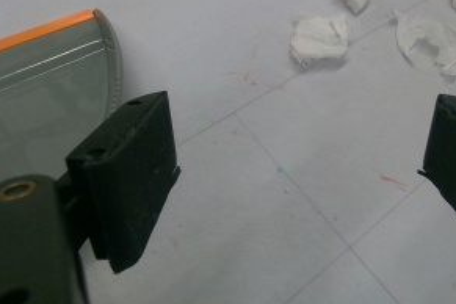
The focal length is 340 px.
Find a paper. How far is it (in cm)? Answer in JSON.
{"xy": [323, 33], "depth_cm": 22.1}
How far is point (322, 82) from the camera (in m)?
0.20
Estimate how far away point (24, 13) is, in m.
0.22
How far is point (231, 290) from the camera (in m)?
0.14
